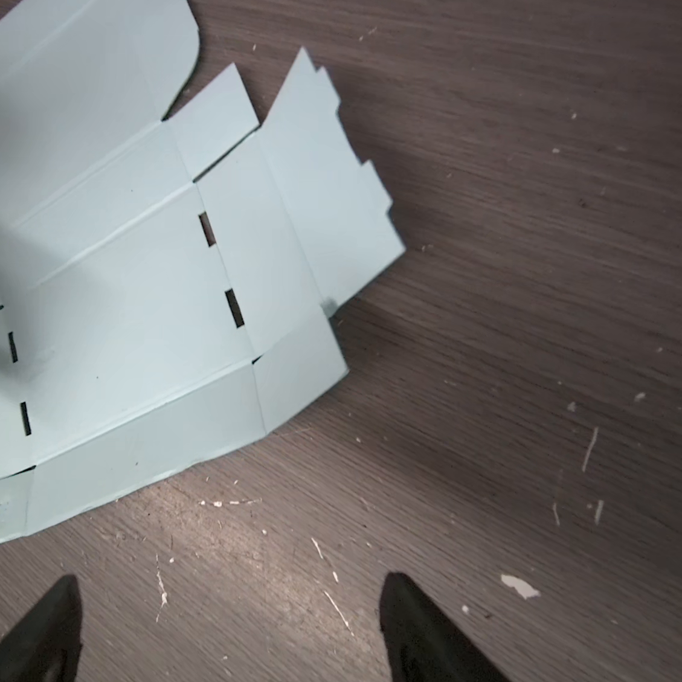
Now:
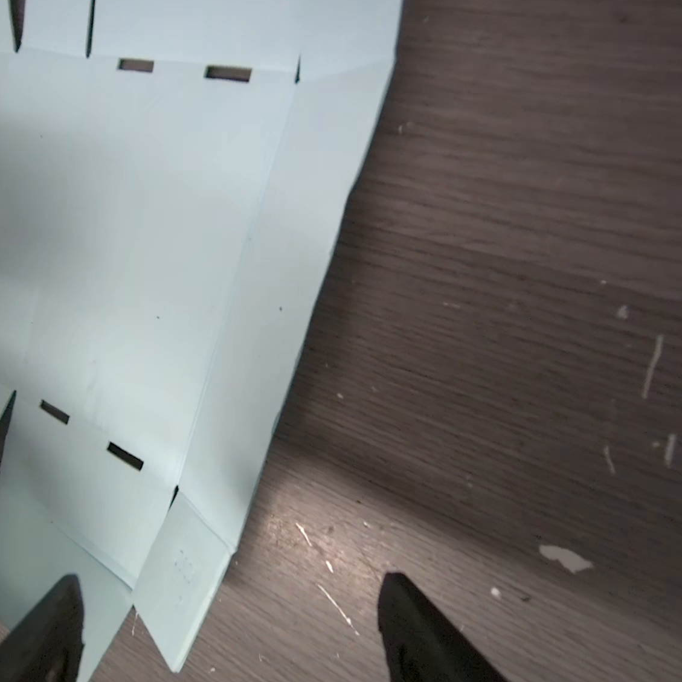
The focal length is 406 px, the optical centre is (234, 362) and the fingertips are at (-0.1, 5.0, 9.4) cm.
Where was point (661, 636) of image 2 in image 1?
[585, 653]
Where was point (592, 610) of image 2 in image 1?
[536, 629]
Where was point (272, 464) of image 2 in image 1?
[296, 488]
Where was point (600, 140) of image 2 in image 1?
[563, 283]
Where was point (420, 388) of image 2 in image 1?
[421, 442]
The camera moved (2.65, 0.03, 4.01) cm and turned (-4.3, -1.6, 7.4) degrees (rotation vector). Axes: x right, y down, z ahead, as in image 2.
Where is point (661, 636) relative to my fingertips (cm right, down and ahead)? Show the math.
Same point in image 1: (585, 653)
Lens distortion: small, but non-square pixels can throw off triangulation
Depth ≈ 11.4 cm
Right of the camera ≈ 12.1 cm
Down from the camera ≈ 7.2 cm
Offset = (right, down, depth) - fingertips = (12.1, 7.2, 11.4) - (-0.1, 5.0, 9.4) = (12.2, 2.2, 2.0) cm
Between the fingers? no
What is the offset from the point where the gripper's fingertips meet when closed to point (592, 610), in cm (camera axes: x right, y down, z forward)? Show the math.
Same point in image 1: (536, 629)
Lens distortion: small, but non-square pixels can throw off triangulation
Depth ≈ 11.9 cm
Right of the camera ≈ 10.6 cm
Down from the camera ≈ 6.8 cm
Offset = (right, down, depth) - fingertips = (10.6, 6.8, 11.9) - (-0.1, 5.0, 9.4) = (10.7, 1.8, 2.5) cm
Between the fingers? no
